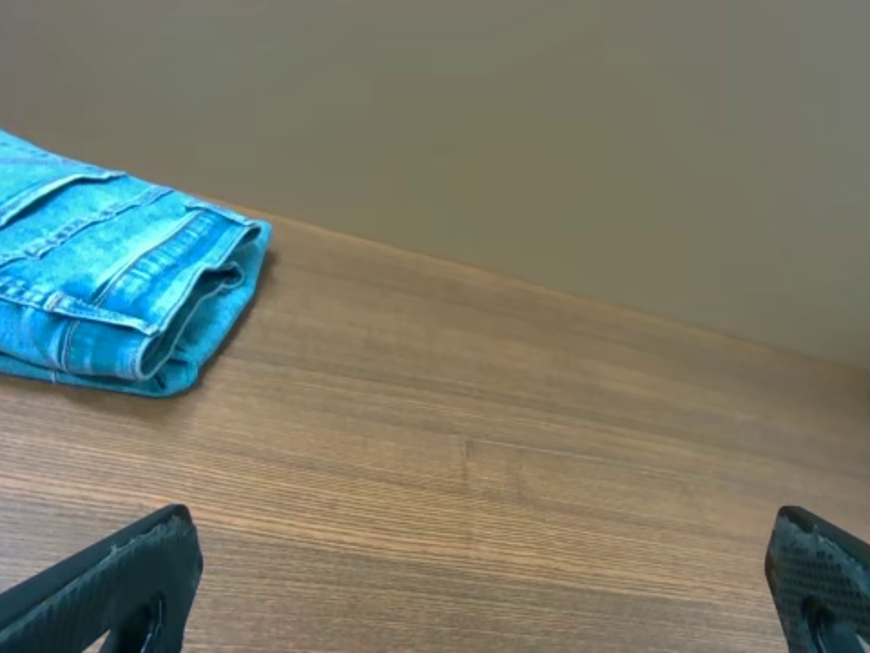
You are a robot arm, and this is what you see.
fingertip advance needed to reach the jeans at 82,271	0.233 m
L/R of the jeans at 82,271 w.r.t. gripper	left
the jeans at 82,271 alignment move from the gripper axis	0.226 m to the left / 0.042 m down
